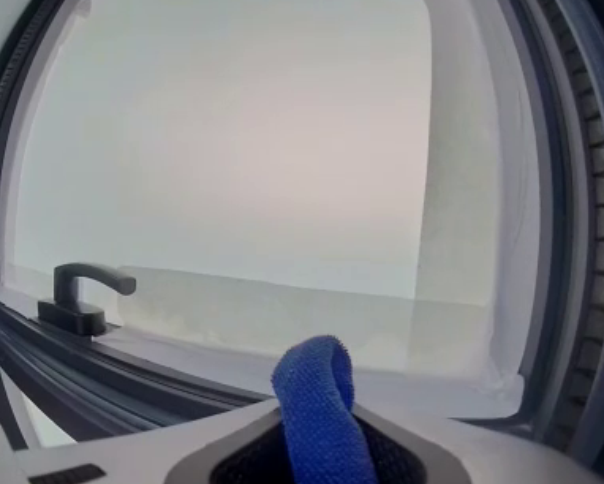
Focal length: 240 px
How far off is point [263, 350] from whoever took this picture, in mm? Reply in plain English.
Looking through the camera, point [263, 350] is about 158 millimeters away.
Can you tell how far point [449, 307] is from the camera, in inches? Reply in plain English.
Point [449, 307] is at a depth of 5.1 inches.
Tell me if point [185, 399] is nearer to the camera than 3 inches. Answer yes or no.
no
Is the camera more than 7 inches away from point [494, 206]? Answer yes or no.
no
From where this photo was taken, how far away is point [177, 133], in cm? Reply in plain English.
The range from the camera to point [177, 133] is 19.1 centimeters.
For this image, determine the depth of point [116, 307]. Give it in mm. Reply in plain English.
Point [116, 307] lies at roughly 200 millimeters from the camera.
